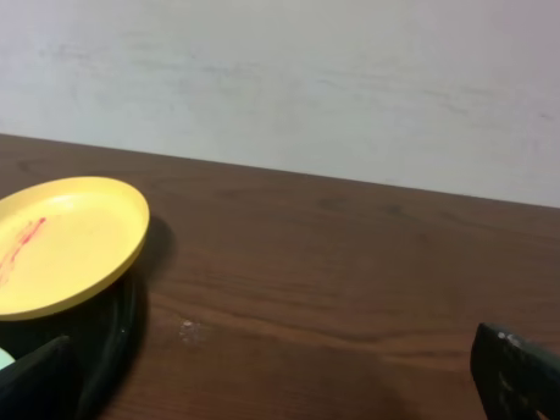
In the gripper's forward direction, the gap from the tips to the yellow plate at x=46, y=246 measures 25.8cm.
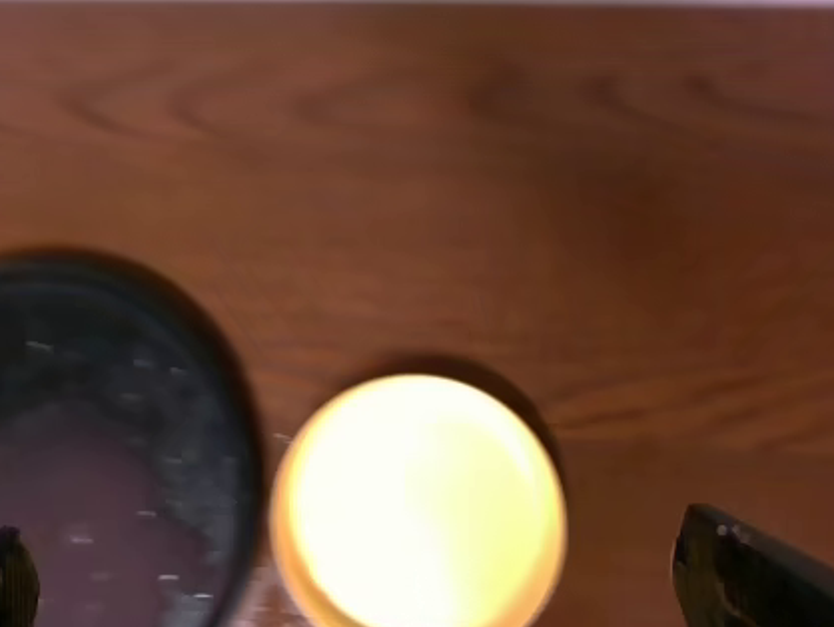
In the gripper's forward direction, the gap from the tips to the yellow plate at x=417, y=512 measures 28.0cm.
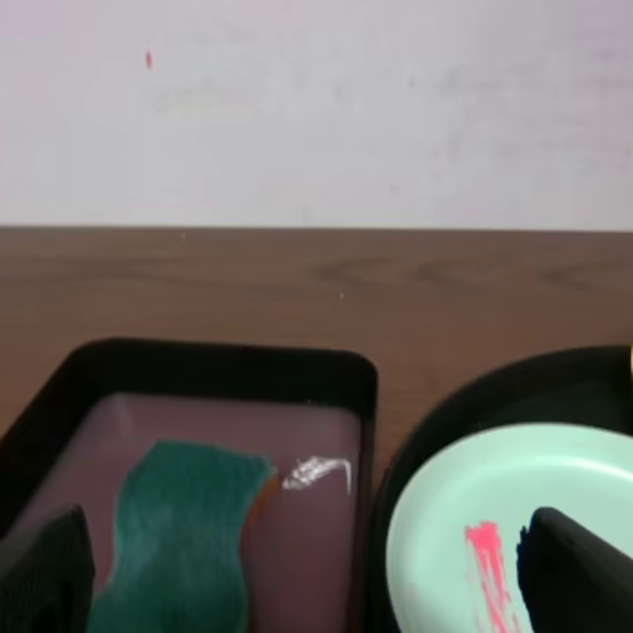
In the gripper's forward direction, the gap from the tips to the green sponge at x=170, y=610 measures 8.4cm.
